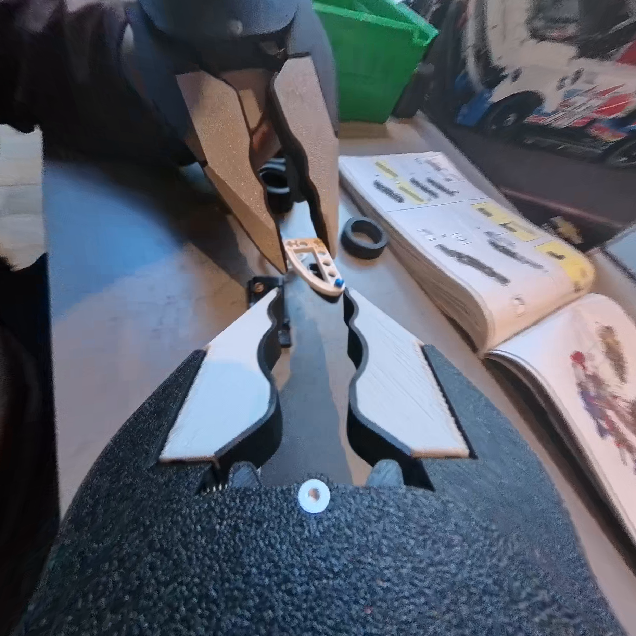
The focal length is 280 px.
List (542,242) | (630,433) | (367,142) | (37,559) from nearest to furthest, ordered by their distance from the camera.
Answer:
1. (37,559)
2. (630,433)
3. (542,242)
4. (367,142)

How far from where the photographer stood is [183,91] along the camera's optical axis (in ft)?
0.421

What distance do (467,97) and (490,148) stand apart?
0.085 metres

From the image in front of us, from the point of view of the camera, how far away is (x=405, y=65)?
343 millimetres

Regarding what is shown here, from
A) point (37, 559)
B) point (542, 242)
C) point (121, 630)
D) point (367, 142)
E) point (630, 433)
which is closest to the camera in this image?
point (121, 630)

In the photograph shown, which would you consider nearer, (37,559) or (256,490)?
(256,490)

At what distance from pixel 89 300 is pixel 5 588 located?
0.177 meters

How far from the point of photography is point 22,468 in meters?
0.190

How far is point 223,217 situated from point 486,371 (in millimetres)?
252

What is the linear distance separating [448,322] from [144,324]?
230mm

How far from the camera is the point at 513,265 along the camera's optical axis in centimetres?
25.4

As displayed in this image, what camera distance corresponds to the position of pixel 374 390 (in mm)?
79

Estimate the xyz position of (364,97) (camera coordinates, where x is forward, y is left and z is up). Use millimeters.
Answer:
(361, -60, 287)

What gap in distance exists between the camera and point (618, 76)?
0.273 m

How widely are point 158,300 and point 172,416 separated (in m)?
0.137

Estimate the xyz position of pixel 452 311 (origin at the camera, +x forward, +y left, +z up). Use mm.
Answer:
(231, -112, 5)

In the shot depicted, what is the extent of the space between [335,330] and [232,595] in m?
0.170

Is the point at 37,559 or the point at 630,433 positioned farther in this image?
the point at 630,433

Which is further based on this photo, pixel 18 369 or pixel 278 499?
pixel 18 369

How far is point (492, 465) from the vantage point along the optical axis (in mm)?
61

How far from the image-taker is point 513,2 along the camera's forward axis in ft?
1.084

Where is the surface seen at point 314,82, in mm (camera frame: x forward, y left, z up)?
(144, 2, 122)

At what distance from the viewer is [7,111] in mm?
225
